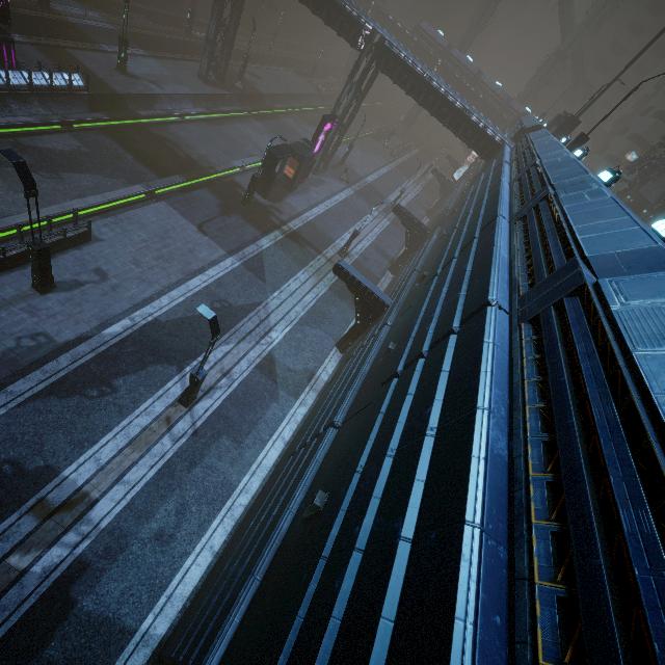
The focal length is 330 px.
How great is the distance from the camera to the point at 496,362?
4.91m

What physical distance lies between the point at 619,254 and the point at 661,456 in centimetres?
410

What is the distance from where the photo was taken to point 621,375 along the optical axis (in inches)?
134

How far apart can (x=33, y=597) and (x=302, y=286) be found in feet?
59.3

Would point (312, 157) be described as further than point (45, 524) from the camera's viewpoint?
Yes

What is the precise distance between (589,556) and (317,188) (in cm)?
3357

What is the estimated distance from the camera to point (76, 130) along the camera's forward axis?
21703 millimetres

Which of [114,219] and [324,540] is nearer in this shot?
[324,540]

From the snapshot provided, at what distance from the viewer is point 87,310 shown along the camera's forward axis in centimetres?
1440

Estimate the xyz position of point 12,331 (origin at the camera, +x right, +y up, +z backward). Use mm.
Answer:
(-12042, 20, -12531)

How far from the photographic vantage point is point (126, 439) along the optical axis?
40.7 ft

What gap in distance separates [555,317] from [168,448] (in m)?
13.4

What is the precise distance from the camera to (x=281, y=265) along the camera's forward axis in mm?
22688

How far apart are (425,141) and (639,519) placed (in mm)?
80239

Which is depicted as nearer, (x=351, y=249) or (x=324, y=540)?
(x=324, y=540)

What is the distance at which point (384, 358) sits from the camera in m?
11.2

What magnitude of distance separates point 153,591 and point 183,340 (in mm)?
9583

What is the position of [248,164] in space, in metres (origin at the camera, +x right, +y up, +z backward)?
(-7.32, 14.69, -29.11)

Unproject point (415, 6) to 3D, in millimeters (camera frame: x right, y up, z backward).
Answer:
(16661, 65700, -67062)

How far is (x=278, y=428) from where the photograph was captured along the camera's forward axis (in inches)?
619

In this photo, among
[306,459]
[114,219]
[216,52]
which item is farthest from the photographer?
[216,52]

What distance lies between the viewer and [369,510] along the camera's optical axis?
4703mm

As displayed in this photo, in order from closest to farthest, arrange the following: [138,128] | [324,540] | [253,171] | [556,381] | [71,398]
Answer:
[556,381]
[324,540]
[71,398]
[138,128]
[253,171]
